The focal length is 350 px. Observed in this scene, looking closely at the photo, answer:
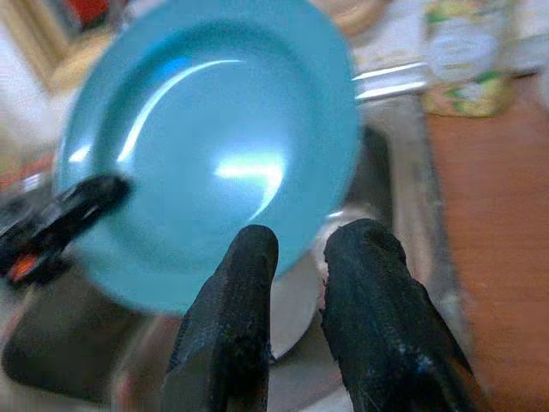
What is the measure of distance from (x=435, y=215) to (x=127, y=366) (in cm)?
40.0

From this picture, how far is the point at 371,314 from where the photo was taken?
64mm

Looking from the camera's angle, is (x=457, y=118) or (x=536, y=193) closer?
(x=536, y=193)

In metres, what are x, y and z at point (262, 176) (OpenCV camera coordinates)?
(-0.007, -0.016, 0.215)

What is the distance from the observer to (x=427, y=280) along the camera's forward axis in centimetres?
21.4

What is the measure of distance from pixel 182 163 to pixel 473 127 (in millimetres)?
285

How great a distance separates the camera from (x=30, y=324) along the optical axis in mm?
346

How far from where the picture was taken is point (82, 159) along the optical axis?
0.878 ft

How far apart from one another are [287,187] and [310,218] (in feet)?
0.092

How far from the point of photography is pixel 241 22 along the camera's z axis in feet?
0.723

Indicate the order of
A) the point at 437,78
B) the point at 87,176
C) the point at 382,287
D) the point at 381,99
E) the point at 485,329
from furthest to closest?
the point at 381,99
the point at 437,78
the point at 87,176
the point at 485,329
the point at 382,287

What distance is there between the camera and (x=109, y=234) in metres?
0.250

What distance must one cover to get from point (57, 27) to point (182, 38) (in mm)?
569

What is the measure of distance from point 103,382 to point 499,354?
1.351 feet

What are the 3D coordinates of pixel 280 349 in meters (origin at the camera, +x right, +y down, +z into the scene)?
(0.006, 0.156, 0.367)

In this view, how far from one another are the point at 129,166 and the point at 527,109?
37.4 cm

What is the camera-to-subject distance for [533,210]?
0.776 feet

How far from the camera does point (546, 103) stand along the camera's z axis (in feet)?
1.032

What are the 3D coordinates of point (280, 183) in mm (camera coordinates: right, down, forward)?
(4, -12, 208)

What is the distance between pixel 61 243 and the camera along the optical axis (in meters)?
0.239

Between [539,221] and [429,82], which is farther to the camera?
[429,82]

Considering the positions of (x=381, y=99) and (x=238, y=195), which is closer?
(x=238, y=195)

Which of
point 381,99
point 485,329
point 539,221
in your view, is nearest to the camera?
point 485,329
